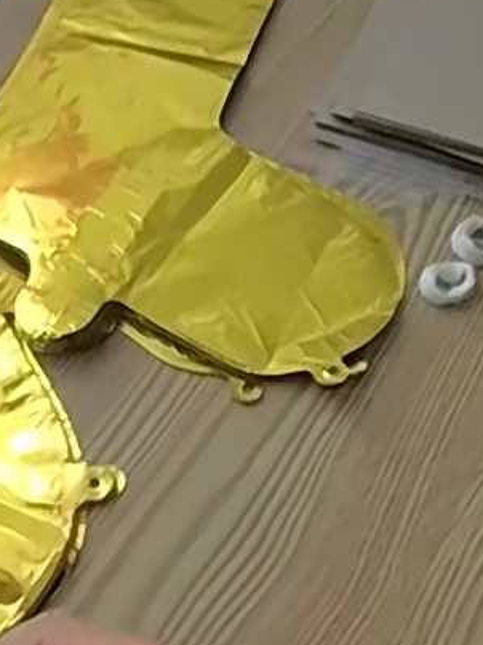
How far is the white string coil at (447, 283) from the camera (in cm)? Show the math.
Edges: (417, 283), (476, 283)
Physical size ≈ 2.9 cm
Size in the image = 476 - 417 = 59 px
Focal length ≈ 890 px
Depth = focal length · physical size / size in the image = 890 · 2.9 / 59 = 43.7 cm
